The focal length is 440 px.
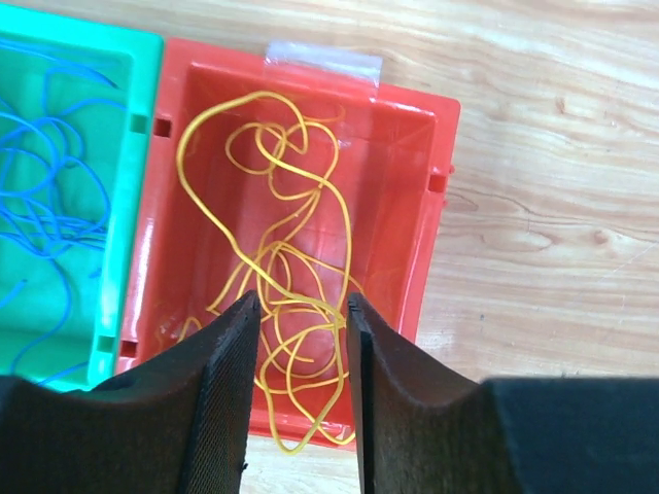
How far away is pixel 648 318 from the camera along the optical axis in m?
0.28

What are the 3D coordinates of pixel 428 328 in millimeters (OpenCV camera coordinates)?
(60, 49, 269)

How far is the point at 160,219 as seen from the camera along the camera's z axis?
0.569ft

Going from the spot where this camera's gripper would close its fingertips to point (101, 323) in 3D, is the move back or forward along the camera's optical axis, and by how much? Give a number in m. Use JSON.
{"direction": "forward", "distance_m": 0.026}

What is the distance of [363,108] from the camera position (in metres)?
0.18

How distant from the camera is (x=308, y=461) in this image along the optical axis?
0.27 metres

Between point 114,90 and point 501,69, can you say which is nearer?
point 114,90

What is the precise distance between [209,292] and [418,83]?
16.9cm

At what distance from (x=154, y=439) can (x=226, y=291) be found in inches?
7.94

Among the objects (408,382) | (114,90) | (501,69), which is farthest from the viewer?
(501,69)

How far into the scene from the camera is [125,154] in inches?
6.67

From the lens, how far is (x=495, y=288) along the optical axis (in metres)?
0.27

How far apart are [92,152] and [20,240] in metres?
0.06

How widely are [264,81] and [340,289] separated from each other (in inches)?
5.07

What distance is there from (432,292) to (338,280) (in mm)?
58

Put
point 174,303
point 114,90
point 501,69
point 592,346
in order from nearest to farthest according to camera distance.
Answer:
point 174,303, point 114,90, point 501,69, point 592,346

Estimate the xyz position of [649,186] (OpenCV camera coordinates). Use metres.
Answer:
(0.196, -0.037, 0.271)

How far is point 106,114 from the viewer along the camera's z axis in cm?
23.7

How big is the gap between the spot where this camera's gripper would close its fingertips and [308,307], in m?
0.11

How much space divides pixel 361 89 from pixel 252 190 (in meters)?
0.10

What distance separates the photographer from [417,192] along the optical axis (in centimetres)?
18.8

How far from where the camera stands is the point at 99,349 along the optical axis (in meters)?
0.18

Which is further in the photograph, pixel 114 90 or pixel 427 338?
pixel 427 338

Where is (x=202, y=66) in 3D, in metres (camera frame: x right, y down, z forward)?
(-0.049, -0.069, 0.168)

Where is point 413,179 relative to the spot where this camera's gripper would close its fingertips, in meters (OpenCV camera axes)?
(0.046, -0.049, 0.050)

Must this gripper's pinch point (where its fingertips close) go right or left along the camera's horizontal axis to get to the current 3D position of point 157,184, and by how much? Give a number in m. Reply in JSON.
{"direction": "left", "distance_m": 0.059}

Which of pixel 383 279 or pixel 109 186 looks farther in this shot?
pixel 109 186
